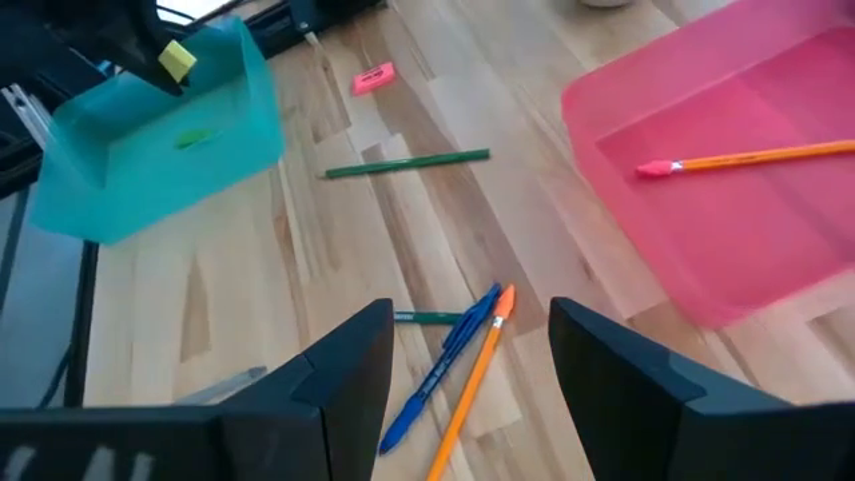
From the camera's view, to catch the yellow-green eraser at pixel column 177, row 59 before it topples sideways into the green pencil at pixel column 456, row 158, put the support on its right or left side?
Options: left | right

right

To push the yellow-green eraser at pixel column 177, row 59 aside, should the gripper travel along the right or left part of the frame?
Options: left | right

left

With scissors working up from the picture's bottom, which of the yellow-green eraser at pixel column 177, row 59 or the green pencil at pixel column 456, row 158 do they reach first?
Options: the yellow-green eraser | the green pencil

the green pencil

